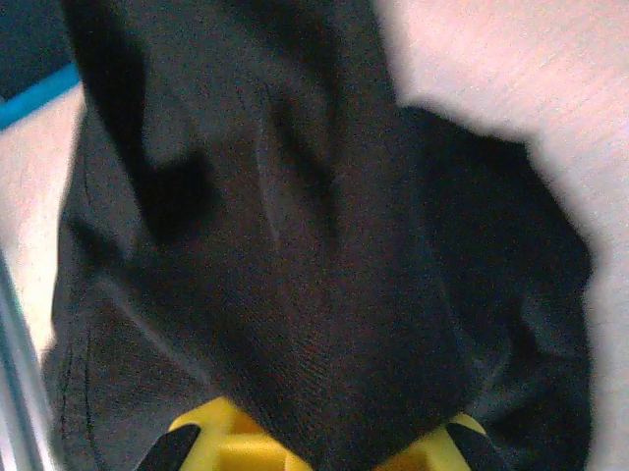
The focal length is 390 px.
[INFO] the spot at x=477, y=249 observed depth (inches): 11.2
[INFO] the spot at x=613, y=233 observed depth (inches): 11.4
[INFO] the spot at x=458, y=287 observed depth (inches): 10.5
[INFO] the spot at x=523, y=360 observed depth (inches): 9.6
